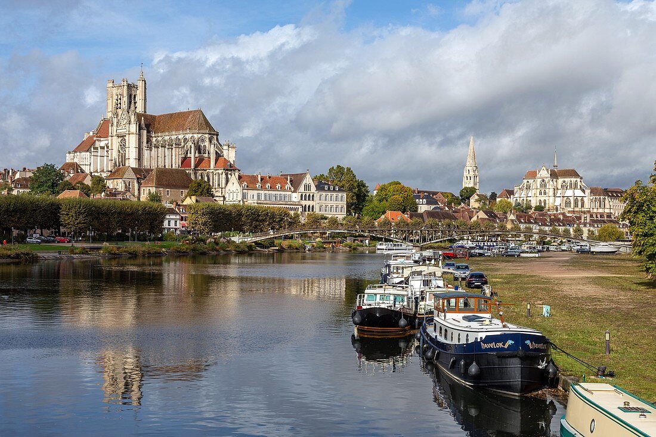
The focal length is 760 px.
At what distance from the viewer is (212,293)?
70.9 m

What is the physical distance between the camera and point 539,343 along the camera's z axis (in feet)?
95.2

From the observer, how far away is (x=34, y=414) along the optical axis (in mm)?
27688

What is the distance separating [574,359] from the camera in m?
31.6

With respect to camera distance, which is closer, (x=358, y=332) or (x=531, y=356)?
(x=531, y=356)

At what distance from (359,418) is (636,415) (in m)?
11.5

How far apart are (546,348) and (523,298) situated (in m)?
29.1

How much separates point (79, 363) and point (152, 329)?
11.3 meters

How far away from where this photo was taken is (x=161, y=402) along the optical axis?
29766 mm

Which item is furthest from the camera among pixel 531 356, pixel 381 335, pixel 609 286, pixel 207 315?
pixel 609 286

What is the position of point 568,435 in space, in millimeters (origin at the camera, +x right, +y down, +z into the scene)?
(6822, 6154, 21500)

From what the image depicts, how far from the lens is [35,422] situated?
87.9ft

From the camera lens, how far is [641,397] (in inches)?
993

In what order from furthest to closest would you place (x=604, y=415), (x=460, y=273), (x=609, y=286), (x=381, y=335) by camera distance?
(x=460, y=273), (x=609, y=286), (x=381, y=335), (x=604, y=415)

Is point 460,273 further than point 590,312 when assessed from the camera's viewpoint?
Yes

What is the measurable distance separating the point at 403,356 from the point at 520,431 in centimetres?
1397

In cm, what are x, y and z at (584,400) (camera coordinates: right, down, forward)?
(694, 493, 2055)

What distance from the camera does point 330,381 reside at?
3344 cm

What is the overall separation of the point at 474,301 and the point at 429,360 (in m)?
3.68

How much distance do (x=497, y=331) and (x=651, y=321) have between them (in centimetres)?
1632

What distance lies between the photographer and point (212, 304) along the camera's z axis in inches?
2434

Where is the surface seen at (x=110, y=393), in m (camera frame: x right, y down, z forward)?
(-8.92, 7.17, 31.03)

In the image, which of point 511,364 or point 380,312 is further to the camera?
point 380,312
